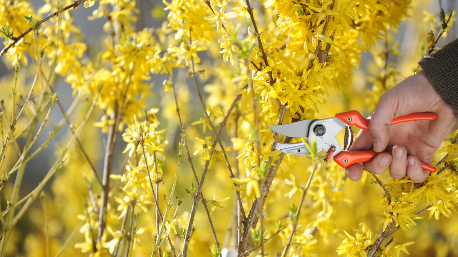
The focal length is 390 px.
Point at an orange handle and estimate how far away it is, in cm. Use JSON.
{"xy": [364, 158], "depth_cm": 49.5}
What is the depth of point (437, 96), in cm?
50.6
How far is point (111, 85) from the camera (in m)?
0.633
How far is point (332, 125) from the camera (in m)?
0.486
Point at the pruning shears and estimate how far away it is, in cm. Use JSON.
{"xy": [332, 130], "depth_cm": 48.5}
